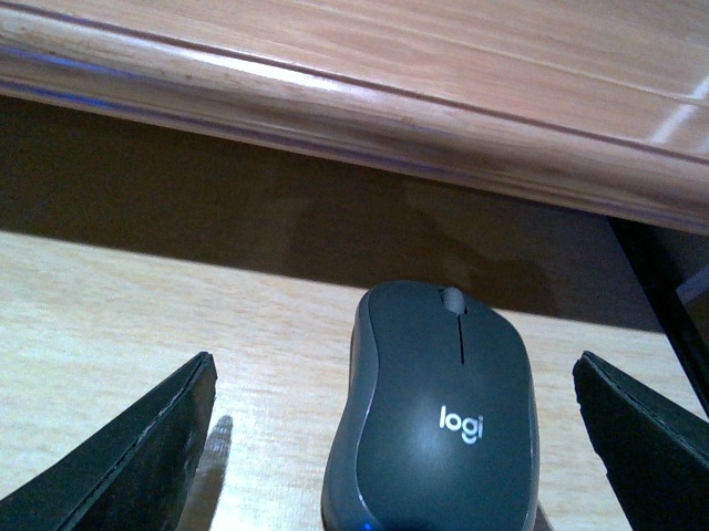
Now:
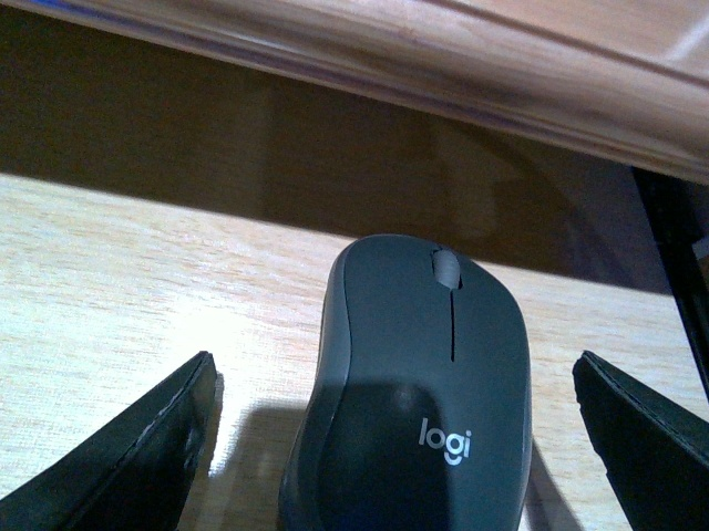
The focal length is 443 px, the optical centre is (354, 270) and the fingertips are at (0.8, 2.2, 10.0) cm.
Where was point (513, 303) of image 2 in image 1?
[512, 328]
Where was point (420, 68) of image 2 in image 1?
[417, 144]
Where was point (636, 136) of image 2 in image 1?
[591, 186]
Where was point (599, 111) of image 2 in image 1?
[557, 168]
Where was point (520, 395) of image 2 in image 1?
[524, 394]
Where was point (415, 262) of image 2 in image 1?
[427, 296]
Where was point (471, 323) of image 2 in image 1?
[476, 338]
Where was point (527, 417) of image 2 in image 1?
[532, 414]
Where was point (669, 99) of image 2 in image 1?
[613, 157]
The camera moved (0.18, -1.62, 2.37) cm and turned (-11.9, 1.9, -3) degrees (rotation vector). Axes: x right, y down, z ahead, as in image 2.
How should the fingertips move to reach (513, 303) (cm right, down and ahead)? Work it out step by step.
In image 1: (512, 328)
Lens distortion: small
With the camera's turn undone = (512, 328) rotated by (11.9, -1.9, 3) degrees = (494, 243)
Shift in y = 243 − 303 = -60 px
Pixels from centre = 243 − 270 = -27 px
Depth = (focal length × move down − pixels from centre × move ahead) ÷ shift = (443 × (-1.62) − (-27) × 2.37) ÷ (-60) = (-717.66 − (-63.99)) ÷ (-60) = -653.67 ÷ (-60) = 10.9 cm
Right of the camera = (x − centre x) × depth ÷ focal length = (513 − 354) × 10.9 ÷ 443 = 3.9 cm
Down from the camera = (y − centre y) × depth ÷ focal length = (303 − 270) × 10.9 ÷ 443 = 0.8 cm
From the fingertips = (right, down, depth) − fingertips = (3.9, 0.8, 10.9) − (0.8, 2.2, 10.0) = (3.1, -1.4, 0.9) cm
Between the fingers? maybe
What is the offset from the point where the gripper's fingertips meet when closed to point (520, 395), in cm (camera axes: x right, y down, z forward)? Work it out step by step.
In image 1: (524, 394)
Lens distortion: small
With the camera's turn undone = (524, 394) rotated by (11.9, -1.9, 3) degrees = (497, 306)
Shift in y = 306 − 395 = -89 px
Pixels from centre = 306 − 270 = 36 px
Depth = (focal length × move down − pixels from centre × move ahead) ÷ shift = (443 × (-1.62) − 36 × 2.37) ÷ (-89) = (-717.66 − 85.32) ÷ (-89) = -802.98 ÷ (-89) = 9.0 cm
Right of the camera = (x − centre x) × depth ÷ focal length = (520 − 354) × 9.0 ÷ 443 = 3.4 cm
Down from the camera = (y − centre y) × depth ÷ focal length = (395 − 270) × 9.0 ÷ 443 = 2.5 cm
From the fingertips = (right, down, depth) − fingertips = (3.4, 2.5, 9.0) − (0.8, 2.2, 10.0) = (2.6, 0.3, -1.0) cm
Between the fingers? maybe
